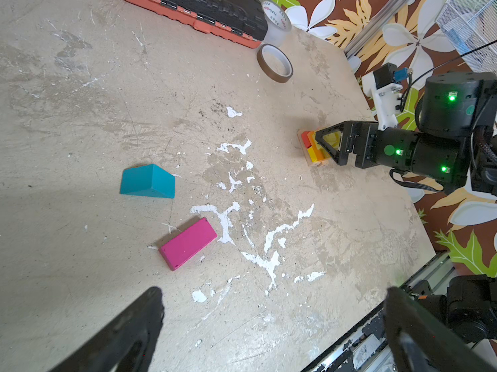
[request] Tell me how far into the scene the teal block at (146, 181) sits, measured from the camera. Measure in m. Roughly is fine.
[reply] ~0.25 m
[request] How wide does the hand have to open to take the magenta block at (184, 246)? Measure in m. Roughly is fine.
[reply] ~0.03 m
